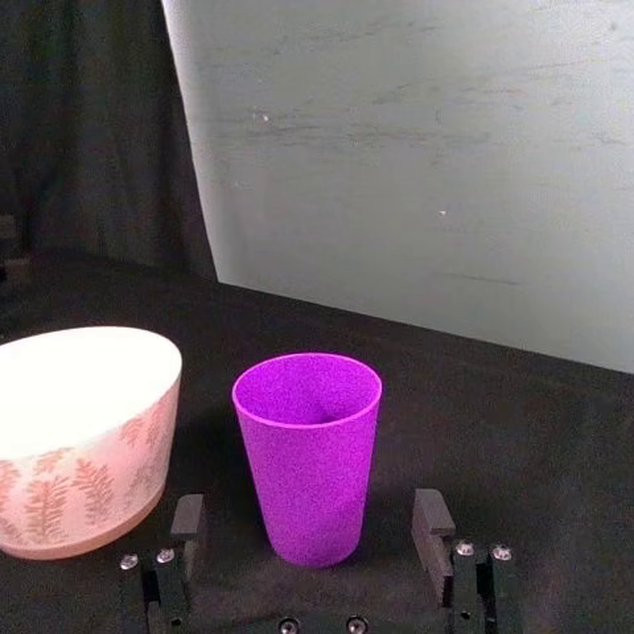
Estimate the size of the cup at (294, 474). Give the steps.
Actual size ≈ 9.8 cm
Edge pixels: (282, 558), (312, 353)
Apparent size = √((312 − 282)² + (558 − 353)²) = 207 px
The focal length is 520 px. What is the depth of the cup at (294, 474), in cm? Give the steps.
Depth = focal length × actual size / apparent size = 520 × 9.8 / 207 = 24.6 cm
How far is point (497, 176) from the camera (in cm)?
66.4
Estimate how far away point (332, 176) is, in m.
0.83
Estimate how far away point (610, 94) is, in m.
0.56
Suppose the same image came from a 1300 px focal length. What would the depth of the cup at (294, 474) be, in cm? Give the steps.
Depth = focal length × actual size / apparent size = 1300 × 9.8 / 207 = 61.5 cm
